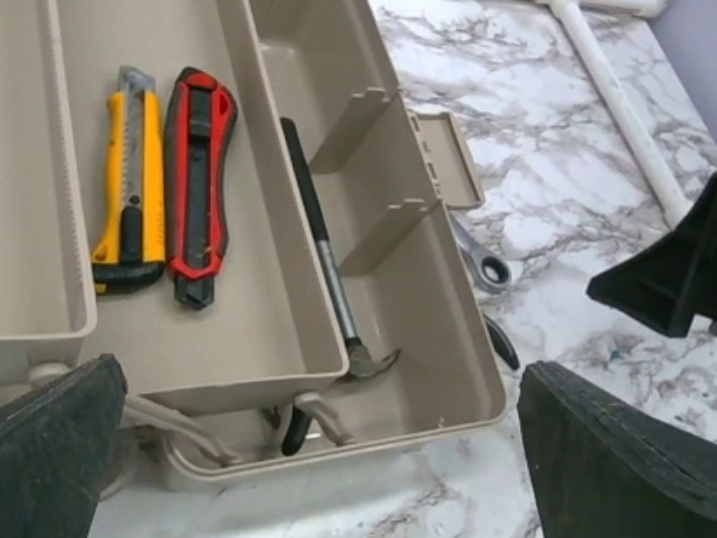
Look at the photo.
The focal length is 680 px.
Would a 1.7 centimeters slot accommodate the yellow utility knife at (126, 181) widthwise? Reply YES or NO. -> NO
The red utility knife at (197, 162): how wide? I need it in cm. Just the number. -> 2.9
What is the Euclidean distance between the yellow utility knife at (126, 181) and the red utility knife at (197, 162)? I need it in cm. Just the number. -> 4.5
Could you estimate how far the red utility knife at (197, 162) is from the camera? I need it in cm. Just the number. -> 38.3
